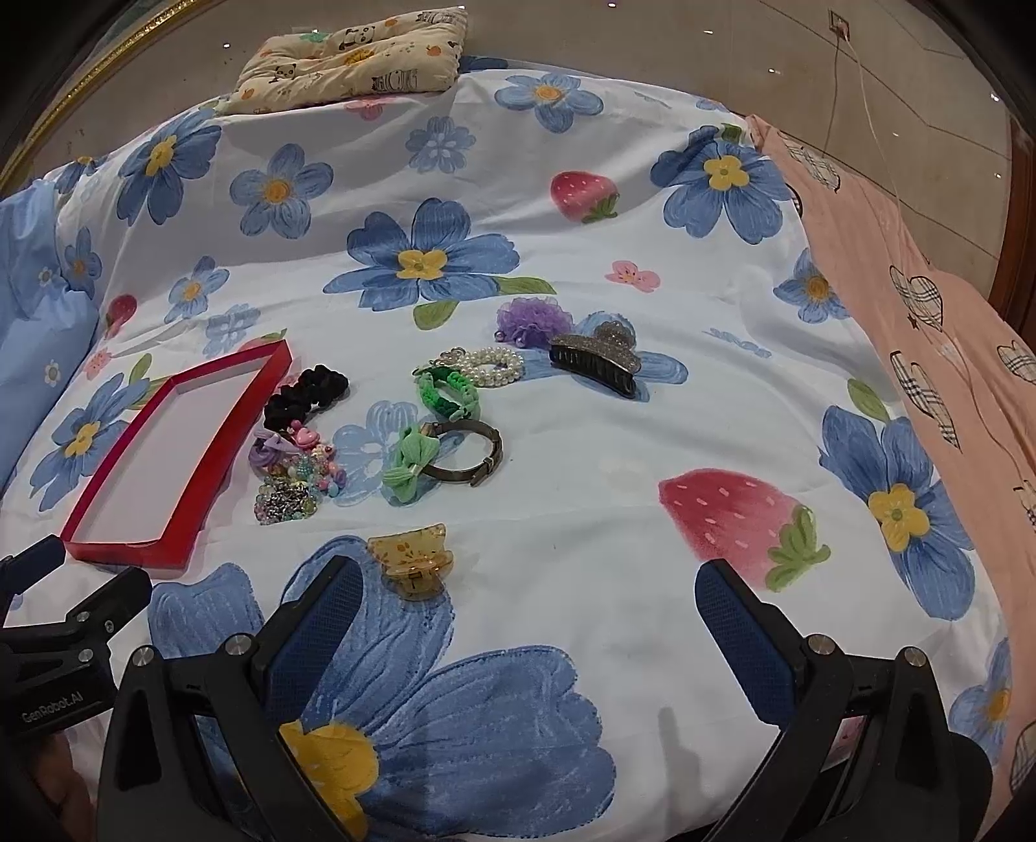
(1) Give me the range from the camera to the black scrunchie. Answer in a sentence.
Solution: It's roughly 31.3 centimeters from the lens.
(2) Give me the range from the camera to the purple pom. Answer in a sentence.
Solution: It's roughly 38.4 centimeters from the lens.
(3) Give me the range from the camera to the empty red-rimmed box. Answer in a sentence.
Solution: It's roughly 25.2 centimeters from the lens.
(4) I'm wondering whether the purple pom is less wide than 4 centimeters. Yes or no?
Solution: No
